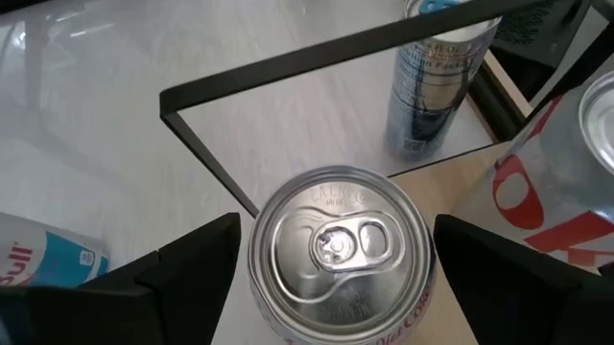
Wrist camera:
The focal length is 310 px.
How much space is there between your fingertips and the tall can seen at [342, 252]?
Roughly 1.5 cm.

